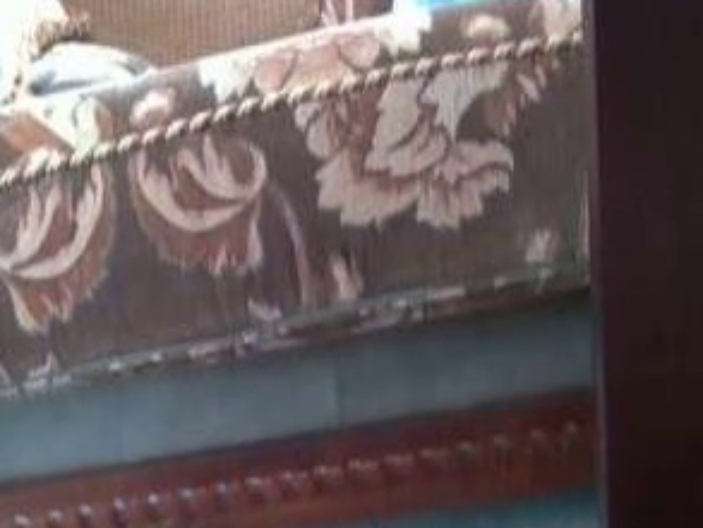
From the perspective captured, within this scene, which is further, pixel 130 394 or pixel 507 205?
pixel 130 394

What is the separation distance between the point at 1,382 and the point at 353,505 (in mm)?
389

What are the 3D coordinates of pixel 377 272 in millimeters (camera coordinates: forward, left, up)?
(747, -25, -8)

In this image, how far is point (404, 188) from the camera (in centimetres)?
74.5

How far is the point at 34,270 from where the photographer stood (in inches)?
29.93

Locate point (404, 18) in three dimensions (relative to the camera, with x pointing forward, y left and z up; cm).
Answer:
(80.0, -5.2, 18.1)

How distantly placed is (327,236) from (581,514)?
1.475 ft

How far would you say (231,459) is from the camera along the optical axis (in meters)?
0.872

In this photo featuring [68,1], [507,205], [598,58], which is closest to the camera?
[598,58]

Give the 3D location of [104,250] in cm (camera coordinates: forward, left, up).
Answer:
(75.7, 24.1, 0.9)

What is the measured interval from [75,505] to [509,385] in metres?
0.506

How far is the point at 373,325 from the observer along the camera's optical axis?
773 mm

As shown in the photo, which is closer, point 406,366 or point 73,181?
point 73,181

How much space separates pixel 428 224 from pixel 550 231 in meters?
0.114

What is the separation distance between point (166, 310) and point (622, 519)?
1.475ft

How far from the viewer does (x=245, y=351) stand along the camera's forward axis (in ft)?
2.525

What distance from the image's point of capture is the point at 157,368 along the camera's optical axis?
0.778 meters

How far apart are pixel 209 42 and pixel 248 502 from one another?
0.901m

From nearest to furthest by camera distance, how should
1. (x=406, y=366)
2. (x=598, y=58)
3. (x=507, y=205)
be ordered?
(x=598, y=58)
(x=507, y=205)
(x=406, y=366)

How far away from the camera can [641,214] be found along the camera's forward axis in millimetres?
469

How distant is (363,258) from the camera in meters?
0.747

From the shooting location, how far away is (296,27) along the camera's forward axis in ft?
5.155

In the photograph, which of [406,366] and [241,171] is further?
[406,366]
